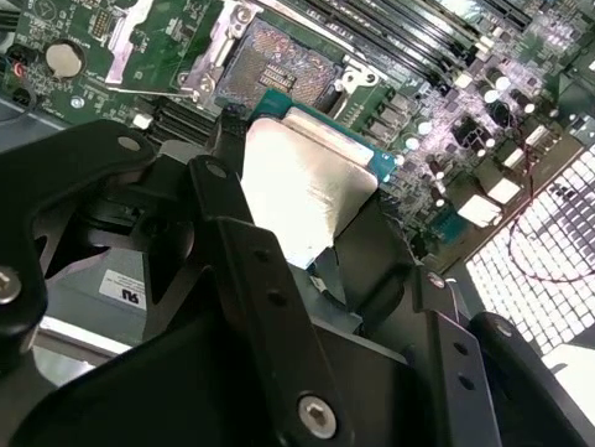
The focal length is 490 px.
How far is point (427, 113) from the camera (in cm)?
30.1
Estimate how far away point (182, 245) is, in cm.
10.5
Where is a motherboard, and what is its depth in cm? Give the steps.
Location: (429, 31)
Edges: (27, 79), (558, 79)
Apparent size = 558 − 27 = 531 px
Physical size ≈ 31.5 cm
Depth = focal length × physical size ÷ apparent size = 490 × 31.5 ÷ 531 = 29.1 cm
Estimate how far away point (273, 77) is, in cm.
28.8
